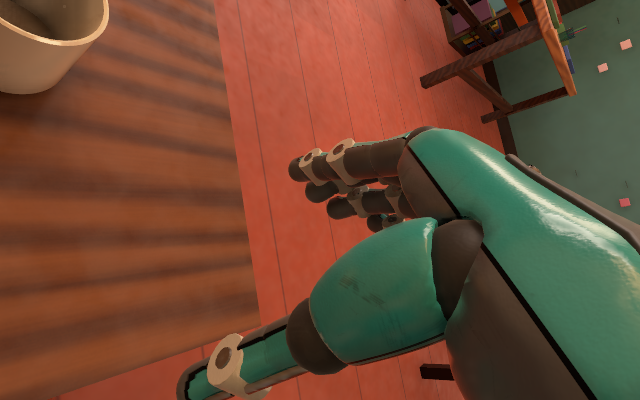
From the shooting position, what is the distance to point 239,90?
1211 mm

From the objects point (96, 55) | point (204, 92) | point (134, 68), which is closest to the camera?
point (96, 55)

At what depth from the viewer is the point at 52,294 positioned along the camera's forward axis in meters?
0.323

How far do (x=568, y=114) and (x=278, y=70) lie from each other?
148.29 inches

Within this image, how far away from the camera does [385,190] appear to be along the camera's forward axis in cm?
12.9

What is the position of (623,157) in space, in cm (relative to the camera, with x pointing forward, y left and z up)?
(364.0, -295.5, 41.4)

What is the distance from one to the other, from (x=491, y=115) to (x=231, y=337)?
4.089 metres

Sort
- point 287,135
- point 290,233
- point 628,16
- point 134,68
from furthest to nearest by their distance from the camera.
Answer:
point 628,16 > point 287,135 > point 290,233 > point 134,68

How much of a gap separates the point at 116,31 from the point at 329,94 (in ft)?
4.155

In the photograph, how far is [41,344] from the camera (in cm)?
30.9

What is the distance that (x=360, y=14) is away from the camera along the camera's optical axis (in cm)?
208.0

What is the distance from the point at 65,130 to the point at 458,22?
3804 millimetres

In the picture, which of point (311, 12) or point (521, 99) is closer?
point (311, 12)

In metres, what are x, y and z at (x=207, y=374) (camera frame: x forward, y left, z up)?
(0.081, 0.024, -0.038)

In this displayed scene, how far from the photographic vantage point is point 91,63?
0.395 m

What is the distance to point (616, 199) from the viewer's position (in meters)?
3.671

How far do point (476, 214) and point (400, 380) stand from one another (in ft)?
5.545

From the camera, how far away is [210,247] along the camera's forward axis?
1.493 feet

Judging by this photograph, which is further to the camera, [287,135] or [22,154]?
[287,135]

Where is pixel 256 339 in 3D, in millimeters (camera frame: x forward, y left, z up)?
(77, 13, -29)

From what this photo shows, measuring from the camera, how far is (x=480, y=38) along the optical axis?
138.64 inches

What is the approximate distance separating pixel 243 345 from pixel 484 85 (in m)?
3.134

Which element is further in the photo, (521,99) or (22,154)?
(521,99)
